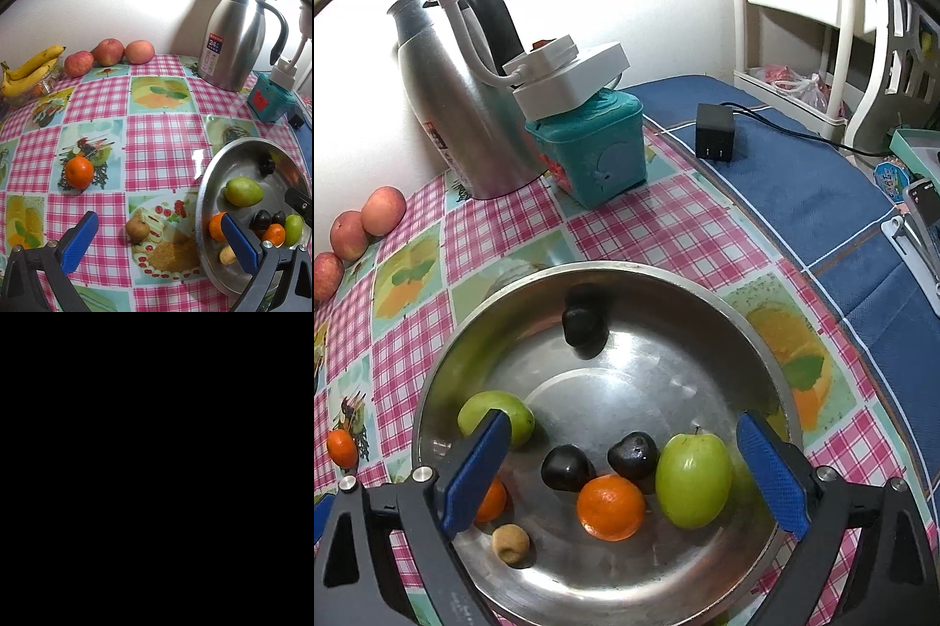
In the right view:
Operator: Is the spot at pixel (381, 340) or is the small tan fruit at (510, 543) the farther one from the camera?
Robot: the spot at pixel (381, 340)
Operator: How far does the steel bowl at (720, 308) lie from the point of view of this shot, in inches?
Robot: roughly 6.1in
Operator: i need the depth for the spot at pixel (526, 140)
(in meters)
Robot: roughly 0.249m
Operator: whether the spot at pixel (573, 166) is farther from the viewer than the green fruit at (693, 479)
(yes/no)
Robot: yes
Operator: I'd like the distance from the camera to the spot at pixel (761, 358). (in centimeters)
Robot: roughly 14.0cm
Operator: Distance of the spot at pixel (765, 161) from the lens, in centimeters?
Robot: roughly 25.1cm
